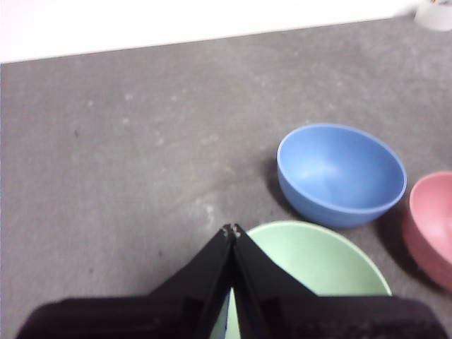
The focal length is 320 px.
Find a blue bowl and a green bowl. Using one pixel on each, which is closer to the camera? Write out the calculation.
Blue bowl: at (341, 176), depth ≈ 45.2 cm
Green bowl: at (311, 252), depth ≈ 32.6 cm
Comparison: 32.6 < 45.2
Closer: green bowl
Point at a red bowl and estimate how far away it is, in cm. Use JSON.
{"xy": [427, 220], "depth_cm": 40.8}
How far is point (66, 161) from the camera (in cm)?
47.4
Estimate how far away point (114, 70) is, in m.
0.677
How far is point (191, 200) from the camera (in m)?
0.433
